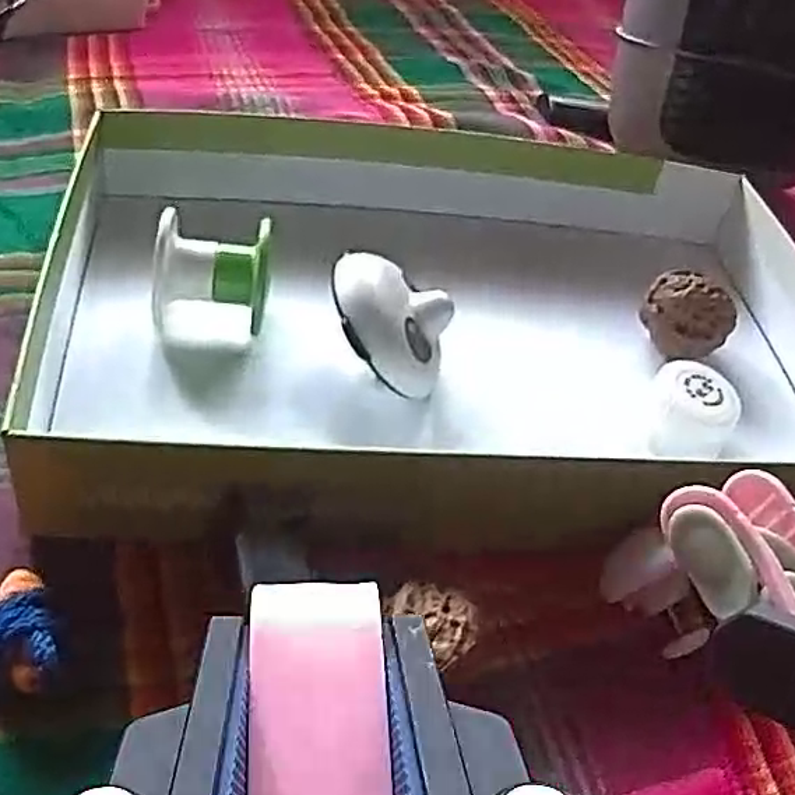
Q: Is pulling the walnut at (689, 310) to the left in the photo a way to move it away from the white round toy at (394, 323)?
A: no
Q: Suppose the walnut got nudged directly away from the white round toy. Would it move to the left or right in the image?
A: right
Q: Could the gripper sweep through the whole right half of the photo and hit the part of the box at (84, 442)?
A: no
